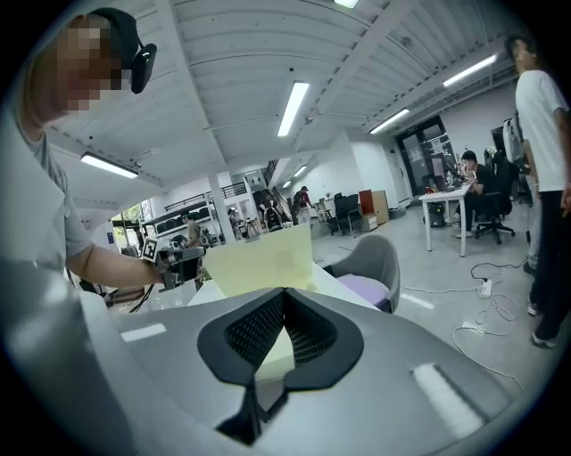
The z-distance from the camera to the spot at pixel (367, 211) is 327.5 cm.
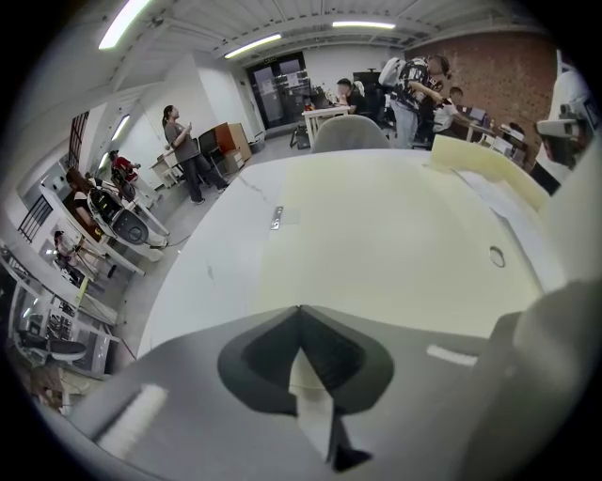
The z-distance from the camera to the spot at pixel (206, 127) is 215.5 cm.
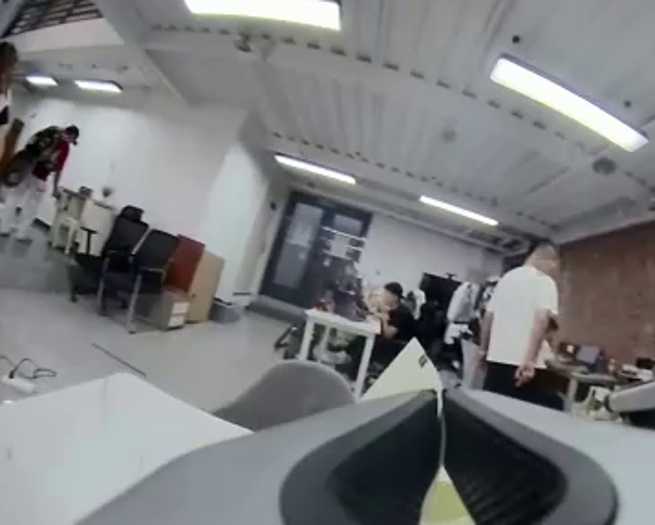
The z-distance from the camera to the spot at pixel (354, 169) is 410.0 cm.
